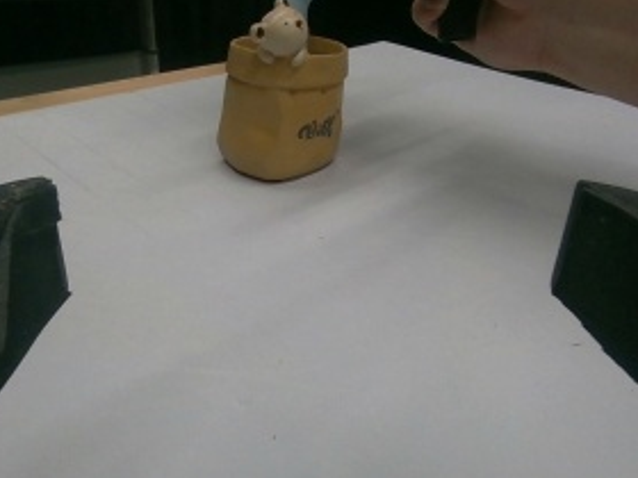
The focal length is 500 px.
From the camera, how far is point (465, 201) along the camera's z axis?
1.059 feet

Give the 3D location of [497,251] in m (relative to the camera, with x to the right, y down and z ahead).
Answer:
(0.096, 0.007, 0.275)

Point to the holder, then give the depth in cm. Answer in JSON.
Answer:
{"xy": [281, 110], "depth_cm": 29.3}

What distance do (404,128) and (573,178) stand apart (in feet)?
0.440

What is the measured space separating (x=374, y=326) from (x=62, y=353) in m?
0.126

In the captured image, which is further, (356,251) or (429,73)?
(429,73)

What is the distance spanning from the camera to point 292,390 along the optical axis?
181mm

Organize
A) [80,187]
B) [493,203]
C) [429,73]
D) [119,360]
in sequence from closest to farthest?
[119,360], [80,187], [493,203], [429,73]

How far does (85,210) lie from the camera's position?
0.884ft

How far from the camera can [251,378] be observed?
0.599ft

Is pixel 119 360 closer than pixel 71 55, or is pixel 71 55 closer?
pixel 119 360

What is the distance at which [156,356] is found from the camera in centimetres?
18.6

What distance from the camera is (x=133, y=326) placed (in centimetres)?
19.9

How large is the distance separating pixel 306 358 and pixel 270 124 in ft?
0.512

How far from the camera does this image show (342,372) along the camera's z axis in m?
0.191

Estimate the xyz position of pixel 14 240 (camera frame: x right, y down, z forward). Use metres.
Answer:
(-0.047, 0.000, 0.072)

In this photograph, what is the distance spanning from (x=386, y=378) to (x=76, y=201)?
0.201 meters

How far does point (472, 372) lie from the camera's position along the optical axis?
198mm
